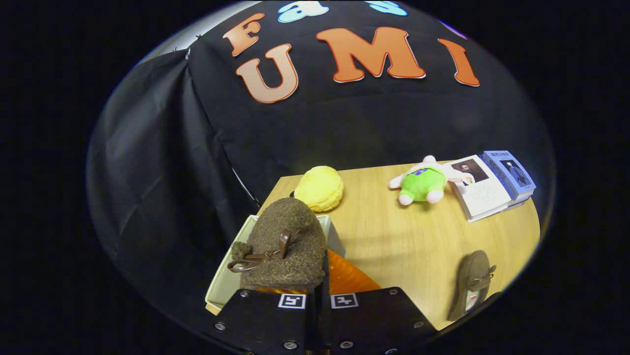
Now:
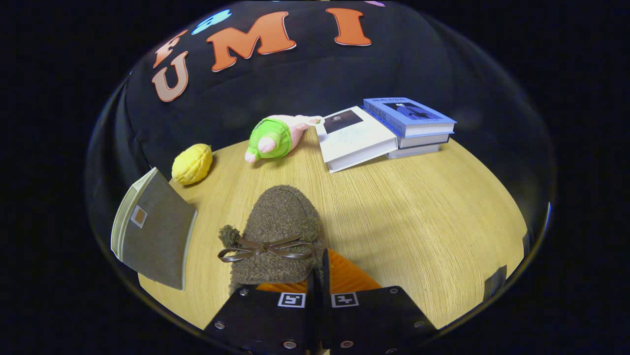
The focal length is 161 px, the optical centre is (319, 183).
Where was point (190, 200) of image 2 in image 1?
hidden
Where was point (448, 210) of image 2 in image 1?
out of view
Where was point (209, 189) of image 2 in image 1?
[351, 222]
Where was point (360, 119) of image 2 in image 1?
[486, 175]
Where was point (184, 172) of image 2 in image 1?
[320, 201]
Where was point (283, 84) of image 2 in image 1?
[413, 116]
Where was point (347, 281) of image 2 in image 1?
on the gripper
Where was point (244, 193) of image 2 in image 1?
[404, 236]
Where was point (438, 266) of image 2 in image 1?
out of view
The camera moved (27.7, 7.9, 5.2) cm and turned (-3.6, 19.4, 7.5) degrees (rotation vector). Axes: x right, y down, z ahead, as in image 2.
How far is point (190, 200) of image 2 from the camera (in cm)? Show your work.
Same point in image 1: hidden, so can't triangulate
Depth by eye: about 37.8 cm
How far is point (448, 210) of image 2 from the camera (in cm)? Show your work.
Same point in image 1: out of view, so can't triangulate
Depth by eye: about 22.7 cm
